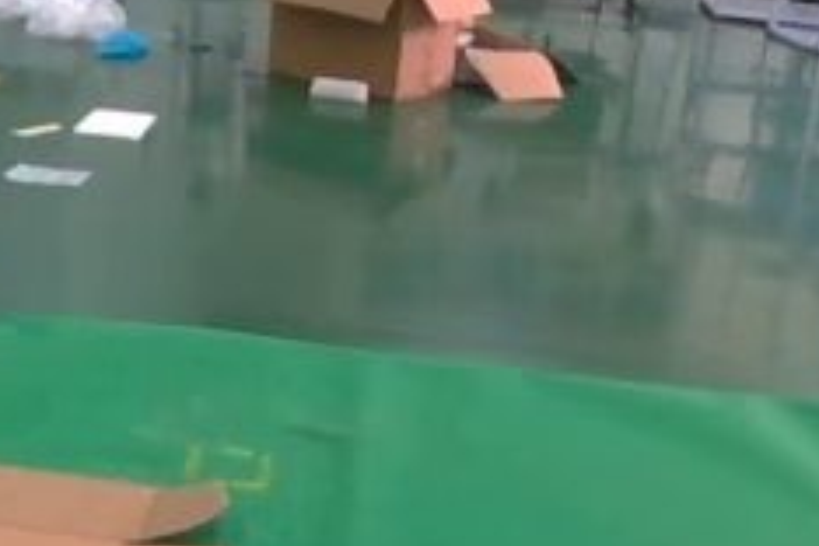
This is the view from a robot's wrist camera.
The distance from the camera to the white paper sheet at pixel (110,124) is 372.2cm.
